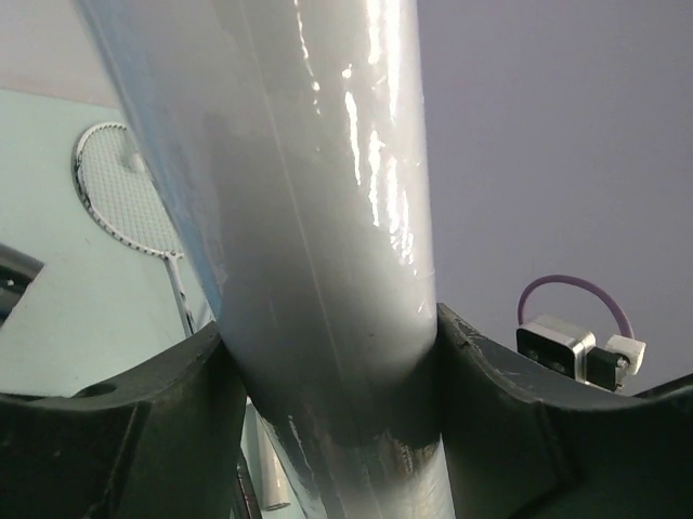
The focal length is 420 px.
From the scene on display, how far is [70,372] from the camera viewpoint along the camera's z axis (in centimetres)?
39.6

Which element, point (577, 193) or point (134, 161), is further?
point (577, 193)

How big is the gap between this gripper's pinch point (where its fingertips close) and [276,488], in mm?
390

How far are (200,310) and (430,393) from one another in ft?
1.59

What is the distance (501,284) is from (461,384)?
757mm

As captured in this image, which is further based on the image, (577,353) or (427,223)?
(577,353)

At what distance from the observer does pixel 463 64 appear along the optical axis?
78.7 cm

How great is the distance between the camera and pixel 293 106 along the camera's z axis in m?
0.07

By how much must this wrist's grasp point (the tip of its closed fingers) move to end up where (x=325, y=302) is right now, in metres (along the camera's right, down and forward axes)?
(-0.003, -0.009, -0.061)

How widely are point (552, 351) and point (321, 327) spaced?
0.23 m

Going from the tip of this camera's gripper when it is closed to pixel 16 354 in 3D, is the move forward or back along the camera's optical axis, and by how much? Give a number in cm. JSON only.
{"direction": "forward", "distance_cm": 22.2}

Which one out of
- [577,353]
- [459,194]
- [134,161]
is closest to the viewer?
[577,353]

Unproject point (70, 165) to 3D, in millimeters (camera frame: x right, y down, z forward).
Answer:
(-354, -123, 531)

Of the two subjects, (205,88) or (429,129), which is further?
(429,129)

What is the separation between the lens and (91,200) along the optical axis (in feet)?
1.71

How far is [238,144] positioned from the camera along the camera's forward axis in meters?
0.07

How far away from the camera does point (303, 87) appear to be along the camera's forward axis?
0.228 feet

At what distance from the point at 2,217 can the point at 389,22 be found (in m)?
0.51

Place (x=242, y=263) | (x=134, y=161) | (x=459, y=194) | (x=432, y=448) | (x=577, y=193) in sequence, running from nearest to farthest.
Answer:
(x=242, y=263), (x=432, y=448), (x=134, y=161), (x=577, y=193), (x=459, y=194)

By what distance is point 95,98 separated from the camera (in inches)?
24.70

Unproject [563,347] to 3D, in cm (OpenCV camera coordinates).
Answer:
(13.2, 5.2, 25.9)

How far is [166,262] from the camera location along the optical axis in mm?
553

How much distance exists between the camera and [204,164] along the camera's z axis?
0.07m

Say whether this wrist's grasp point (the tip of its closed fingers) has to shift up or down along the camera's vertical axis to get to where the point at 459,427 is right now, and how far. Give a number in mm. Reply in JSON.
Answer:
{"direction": "down", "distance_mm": 26}

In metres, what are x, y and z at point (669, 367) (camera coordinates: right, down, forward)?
(0.479, 0.156, 0.628)

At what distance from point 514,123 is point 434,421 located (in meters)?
0.76

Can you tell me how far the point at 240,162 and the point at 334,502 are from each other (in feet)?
0.33
